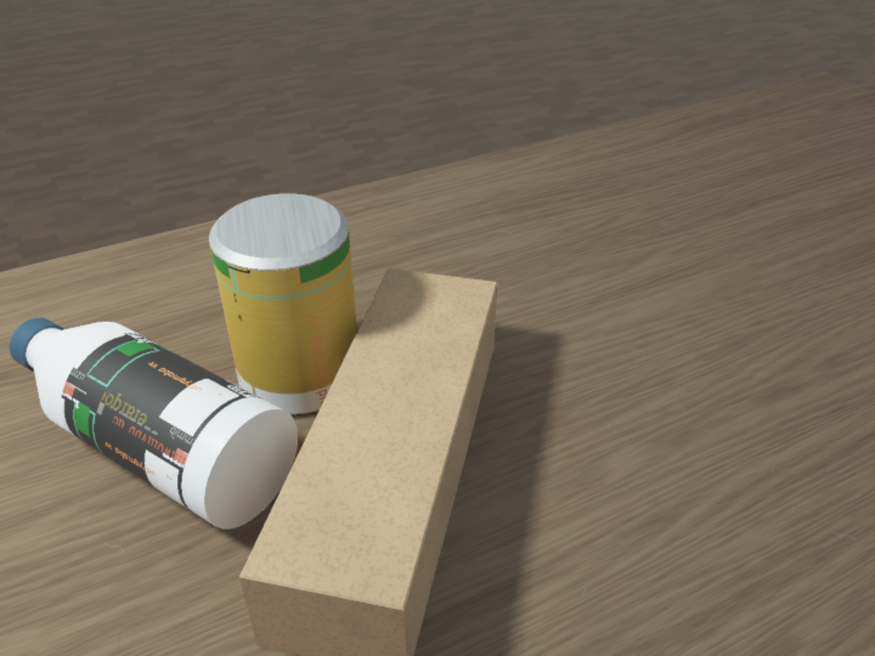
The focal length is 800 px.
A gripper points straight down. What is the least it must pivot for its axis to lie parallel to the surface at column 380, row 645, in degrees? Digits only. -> 0
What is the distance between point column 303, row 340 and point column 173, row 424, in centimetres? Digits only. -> 8.4
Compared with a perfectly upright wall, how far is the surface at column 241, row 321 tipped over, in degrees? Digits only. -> 0
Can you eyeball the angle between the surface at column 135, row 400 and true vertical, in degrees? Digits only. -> 60
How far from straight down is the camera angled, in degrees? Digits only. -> 51
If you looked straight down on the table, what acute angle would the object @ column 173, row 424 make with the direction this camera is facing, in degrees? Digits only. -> 56
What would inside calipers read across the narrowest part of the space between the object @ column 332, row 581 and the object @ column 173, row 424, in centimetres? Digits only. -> 1.5
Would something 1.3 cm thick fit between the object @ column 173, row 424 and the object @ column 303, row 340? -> Yes.
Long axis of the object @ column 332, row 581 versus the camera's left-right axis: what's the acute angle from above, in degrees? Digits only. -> 77
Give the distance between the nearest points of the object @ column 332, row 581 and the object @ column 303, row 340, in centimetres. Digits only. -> 0.7
